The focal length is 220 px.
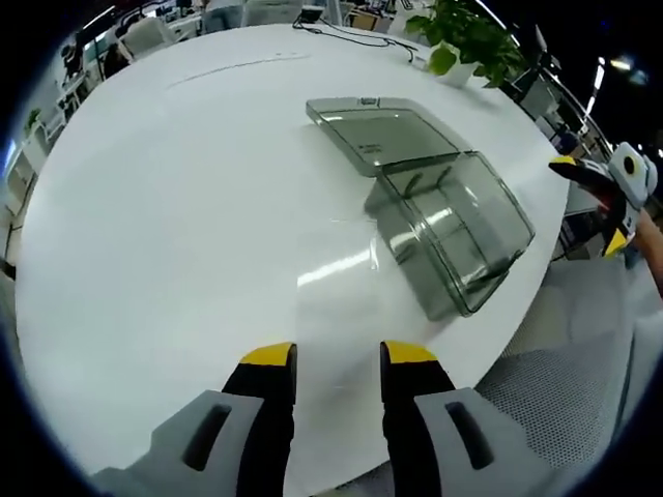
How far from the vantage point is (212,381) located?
4.19 inches

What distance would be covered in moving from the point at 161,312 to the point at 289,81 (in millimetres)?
342

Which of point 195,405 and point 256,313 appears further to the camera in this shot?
point 256,313

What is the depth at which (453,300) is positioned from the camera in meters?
0.116

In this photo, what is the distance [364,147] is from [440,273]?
0.408ft

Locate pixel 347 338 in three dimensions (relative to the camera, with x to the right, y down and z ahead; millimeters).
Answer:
(8, 61, 139)

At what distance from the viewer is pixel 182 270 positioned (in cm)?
13.1

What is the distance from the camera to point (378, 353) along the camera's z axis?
0.138m

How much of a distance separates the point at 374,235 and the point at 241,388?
144mm

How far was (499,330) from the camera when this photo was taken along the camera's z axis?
164mm

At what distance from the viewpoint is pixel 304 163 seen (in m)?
0.191

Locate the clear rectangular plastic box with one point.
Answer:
(456, 233)

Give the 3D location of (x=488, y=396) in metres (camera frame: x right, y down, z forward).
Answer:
(0.148, 0.144, 0.136)

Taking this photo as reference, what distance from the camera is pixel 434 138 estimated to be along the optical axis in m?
0.222

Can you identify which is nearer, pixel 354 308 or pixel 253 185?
pixel 354 308

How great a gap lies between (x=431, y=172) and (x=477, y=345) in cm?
16.8

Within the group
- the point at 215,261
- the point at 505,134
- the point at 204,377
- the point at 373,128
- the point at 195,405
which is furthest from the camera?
the point at 505,134

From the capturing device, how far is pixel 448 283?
0.389ft
